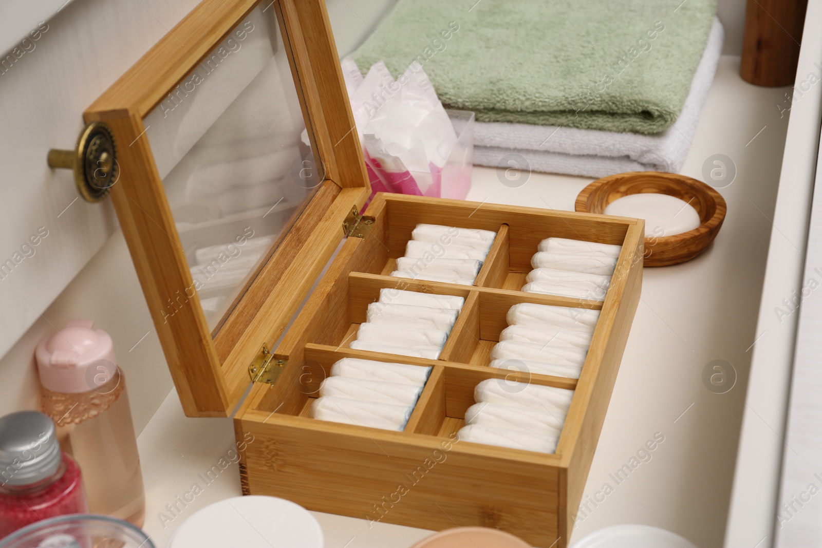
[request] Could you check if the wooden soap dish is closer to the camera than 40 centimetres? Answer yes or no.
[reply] no
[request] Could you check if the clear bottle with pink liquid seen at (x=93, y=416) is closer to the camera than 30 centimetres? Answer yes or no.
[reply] no
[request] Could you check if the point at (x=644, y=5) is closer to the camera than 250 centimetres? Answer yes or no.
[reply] yes
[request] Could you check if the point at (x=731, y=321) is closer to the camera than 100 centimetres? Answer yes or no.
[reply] yes
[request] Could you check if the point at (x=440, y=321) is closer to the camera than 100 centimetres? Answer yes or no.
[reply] yes
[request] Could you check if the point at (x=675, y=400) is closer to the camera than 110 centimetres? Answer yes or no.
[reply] yes
